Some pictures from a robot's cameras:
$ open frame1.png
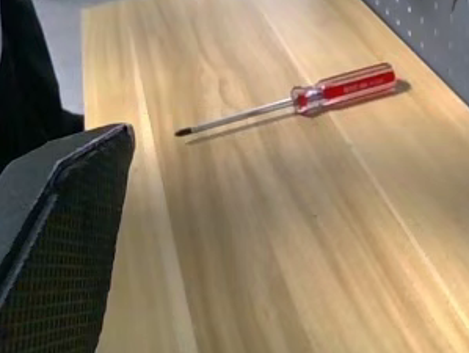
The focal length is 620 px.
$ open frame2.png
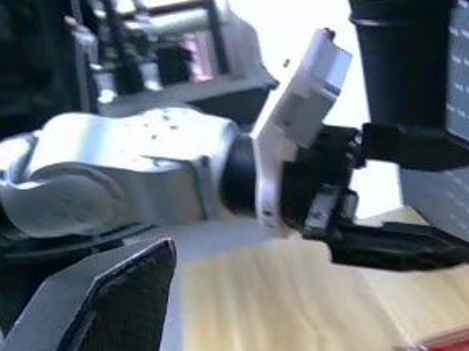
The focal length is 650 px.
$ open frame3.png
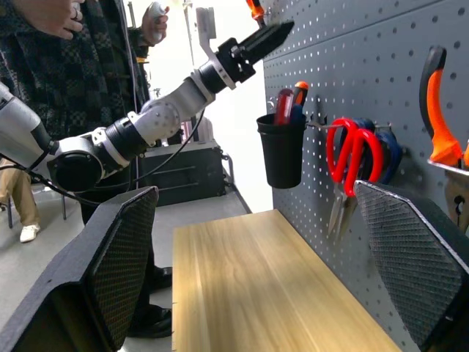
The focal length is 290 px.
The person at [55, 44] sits 73.4 cm from the camera.
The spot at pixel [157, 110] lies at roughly 39.8 cm from the camera.
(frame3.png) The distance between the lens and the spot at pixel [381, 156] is 28.6 cm.
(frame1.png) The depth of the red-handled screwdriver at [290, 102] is 47.5 cm.
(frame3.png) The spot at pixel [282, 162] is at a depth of 47.5 cm.
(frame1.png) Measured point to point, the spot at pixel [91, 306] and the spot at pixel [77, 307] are 0.4 cm apart.
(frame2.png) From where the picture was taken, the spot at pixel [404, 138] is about 38.0 cm away.
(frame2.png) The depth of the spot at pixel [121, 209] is 38.2 cm.
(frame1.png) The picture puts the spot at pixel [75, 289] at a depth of 7.9 cm.
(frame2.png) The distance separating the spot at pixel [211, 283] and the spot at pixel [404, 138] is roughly 35.3 cm.
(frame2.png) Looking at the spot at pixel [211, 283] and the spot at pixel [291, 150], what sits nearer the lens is the spot at pixel [291, 150].
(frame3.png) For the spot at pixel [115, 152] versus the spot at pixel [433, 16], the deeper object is the spot at pixel [115, 152].
